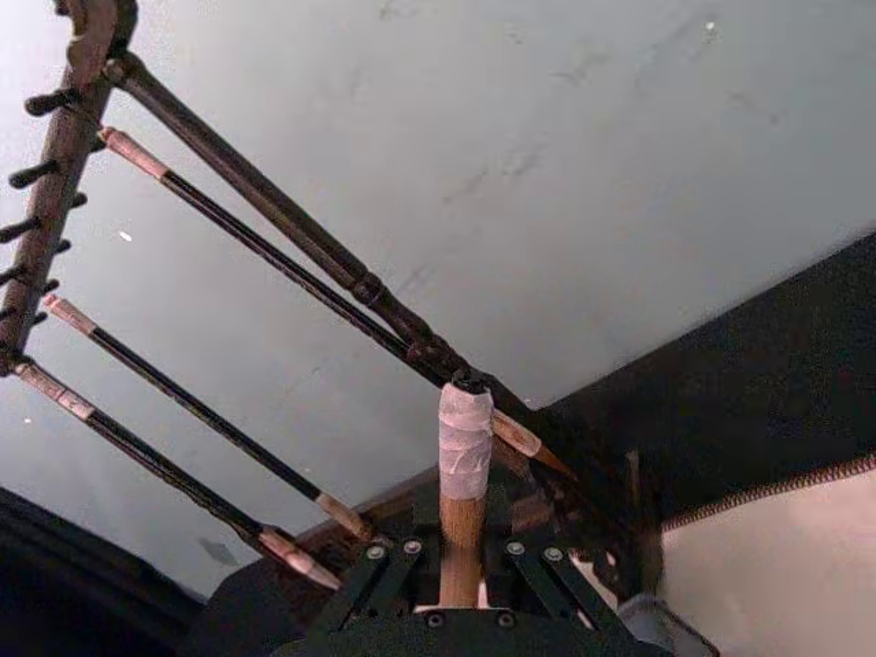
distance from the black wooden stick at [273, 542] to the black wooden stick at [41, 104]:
11.5 inches
